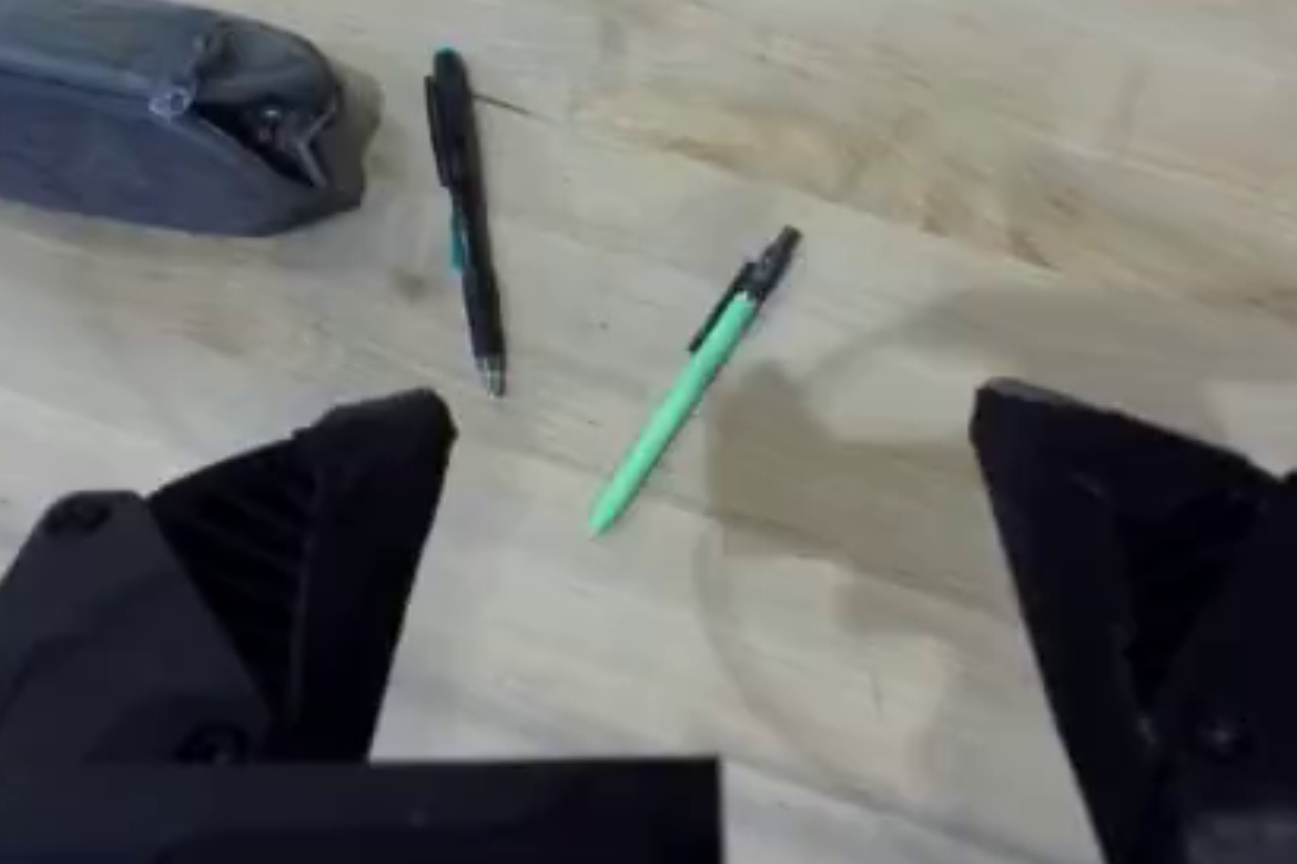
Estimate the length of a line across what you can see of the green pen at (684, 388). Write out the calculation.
Real size ≈ 14.6 cm
Opposite edges: (589, 531), (791, 228)
Size in pixels = √((791 − 589)² + (531 − 228)²) = 364 px
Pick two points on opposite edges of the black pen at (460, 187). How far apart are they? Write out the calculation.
Real size ≈ 14.0 cm
Opposite edges: (443, 52), (487, 391)
Size in pixels = √((487 − 443)² + (391 − 52)²) = 342 px
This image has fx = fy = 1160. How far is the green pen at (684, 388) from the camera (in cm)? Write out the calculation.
Distance = focal length × real size / size in pixels = 1160 × 14.6 / 364 = 46.5 cm
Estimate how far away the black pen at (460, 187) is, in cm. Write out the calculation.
Distance = focal length × real size / size in pixels = 1160 × 14.0 / 342 = 47.5 cm
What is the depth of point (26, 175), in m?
0.470
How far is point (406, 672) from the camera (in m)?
0.480
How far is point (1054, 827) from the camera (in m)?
0.446
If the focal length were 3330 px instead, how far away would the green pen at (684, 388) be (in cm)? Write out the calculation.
Distance = focal length × real size / size in pixels = 3330 × 14.6 / 364 = 133.6 cm
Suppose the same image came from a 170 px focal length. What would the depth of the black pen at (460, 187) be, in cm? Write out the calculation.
Distance = focal length × real size / size in pixels = 170 × 14.0 / 342 = 7.0 cm
